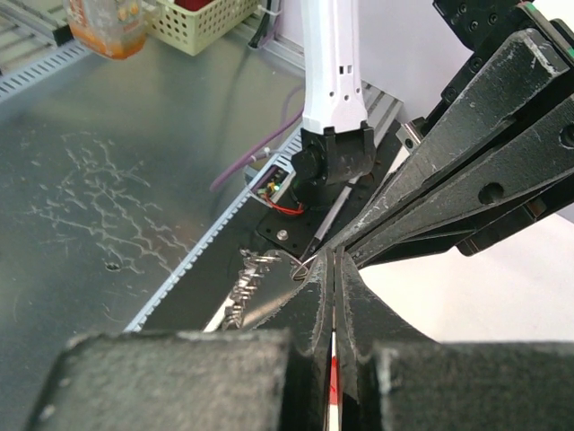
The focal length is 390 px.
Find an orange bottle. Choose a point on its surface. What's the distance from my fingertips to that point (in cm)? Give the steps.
Where the fingertips would meet: pixel (334, 259), depth: about 14.9 cm
Orange bottle: pixel (107, 21), depth: about 54.7 cm
Ahead = object depth - fingertip depth = 54.7 - 14.9 = 39.8 cm
Right of the fingertips: about -32.9 cm
Down from the fingertips: about -29.3 cm
Straight-line distance = sqrt(ahead^2 + right^2 + down^2) = sqrt(39.8^2 + (-32.9)^2 + (-29.3)^2) = 59.4 cm
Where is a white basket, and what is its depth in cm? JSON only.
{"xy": [186, 29], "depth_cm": 61.6}
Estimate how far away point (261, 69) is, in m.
0.692
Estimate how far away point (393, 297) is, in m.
0.523
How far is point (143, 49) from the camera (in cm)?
63.5
